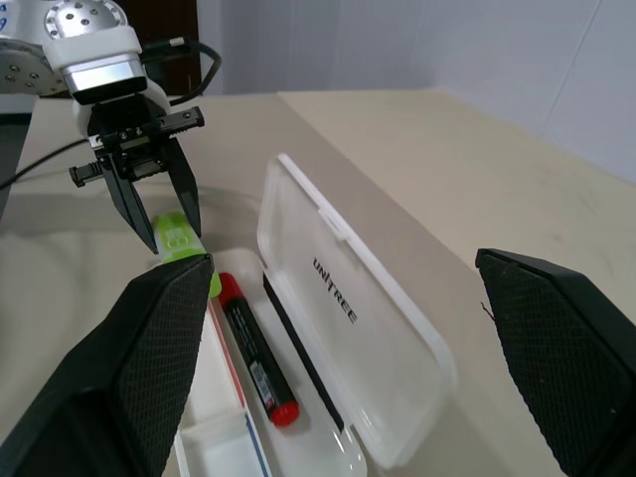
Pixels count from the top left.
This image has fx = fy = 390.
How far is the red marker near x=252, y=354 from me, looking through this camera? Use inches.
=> Approximately 8.8 inches.
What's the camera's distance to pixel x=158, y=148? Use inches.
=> Looks like 10.8 inches.
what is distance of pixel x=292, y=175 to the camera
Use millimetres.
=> The depth is 245 millimetres.
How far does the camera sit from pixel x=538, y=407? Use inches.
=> Close to 3.0 inches.
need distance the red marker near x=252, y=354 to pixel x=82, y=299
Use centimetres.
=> 12.3 centimetres
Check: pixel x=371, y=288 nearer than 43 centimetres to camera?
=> Yes.
